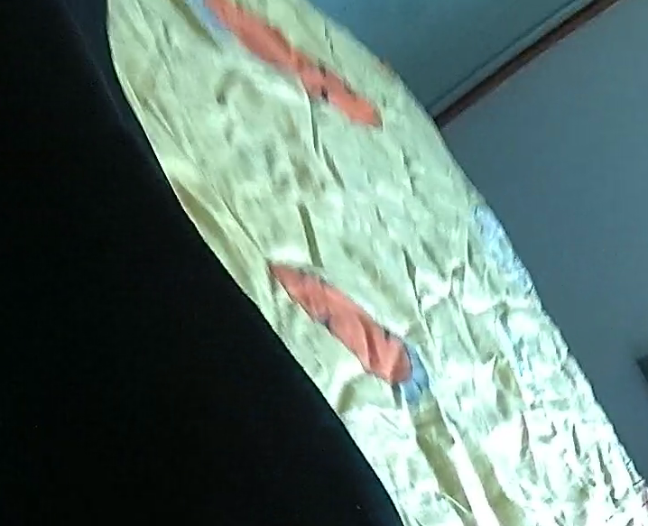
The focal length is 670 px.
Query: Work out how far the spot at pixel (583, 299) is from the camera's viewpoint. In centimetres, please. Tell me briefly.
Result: Depth: 136 centimetres.
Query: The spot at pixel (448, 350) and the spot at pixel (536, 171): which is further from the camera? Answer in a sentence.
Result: It would be the spot at pixel (536, 171).
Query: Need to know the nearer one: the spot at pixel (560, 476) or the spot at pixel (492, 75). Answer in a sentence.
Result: The closer one is the spot at pixel (560, 476).
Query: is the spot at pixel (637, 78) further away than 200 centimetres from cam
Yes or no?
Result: No.
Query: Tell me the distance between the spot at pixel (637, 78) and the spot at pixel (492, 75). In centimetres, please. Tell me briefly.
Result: Around 34 centimetres.
